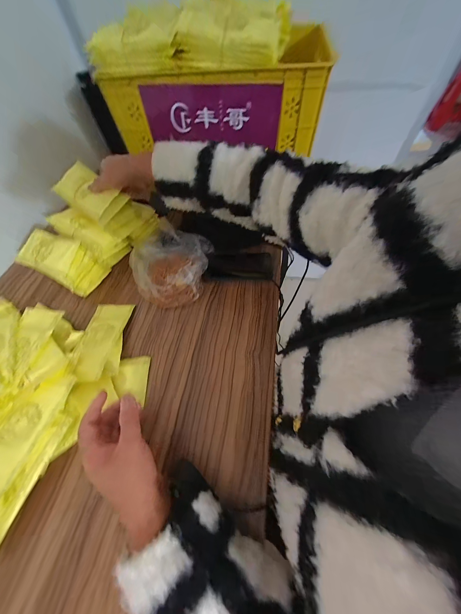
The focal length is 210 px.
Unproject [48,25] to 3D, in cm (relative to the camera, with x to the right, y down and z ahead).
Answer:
(-49.5, -76.3, 58.1)

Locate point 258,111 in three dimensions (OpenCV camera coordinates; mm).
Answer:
(58, -404, 442)

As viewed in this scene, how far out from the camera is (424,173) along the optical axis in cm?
15.5

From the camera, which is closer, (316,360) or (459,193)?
(459,193)

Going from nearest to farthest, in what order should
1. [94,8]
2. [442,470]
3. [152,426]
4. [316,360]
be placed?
1. [442,470]
2. [316,360]
3. [152,426]
4. [94,8]

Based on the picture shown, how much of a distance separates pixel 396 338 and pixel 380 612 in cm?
15.3

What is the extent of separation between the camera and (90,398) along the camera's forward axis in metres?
0.348

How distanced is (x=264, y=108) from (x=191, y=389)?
574 millimetres

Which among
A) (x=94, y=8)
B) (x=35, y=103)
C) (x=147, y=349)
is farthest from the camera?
(x=35, y=103)

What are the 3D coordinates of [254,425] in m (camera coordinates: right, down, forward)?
(0.038, 0.187, 0.338)

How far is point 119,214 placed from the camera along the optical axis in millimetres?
489

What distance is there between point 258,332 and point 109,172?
407 mm

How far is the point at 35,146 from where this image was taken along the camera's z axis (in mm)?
760

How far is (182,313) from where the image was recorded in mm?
449

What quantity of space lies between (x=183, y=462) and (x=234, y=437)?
0.079 meters

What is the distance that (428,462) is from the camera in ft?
0.488

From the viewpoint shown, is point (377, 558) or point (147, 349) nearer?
point (377, 558)

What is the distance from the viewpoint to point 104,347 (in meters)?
0.403

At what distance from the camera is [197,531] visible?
211mm

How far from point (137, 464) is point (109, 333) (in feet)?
0.862

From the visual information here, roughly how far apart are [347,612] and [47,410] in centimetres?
40.6

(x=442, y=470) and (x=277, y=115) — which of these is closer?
(x=442, y=470)

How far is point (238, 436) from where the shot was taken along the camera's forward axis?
32.8 cm
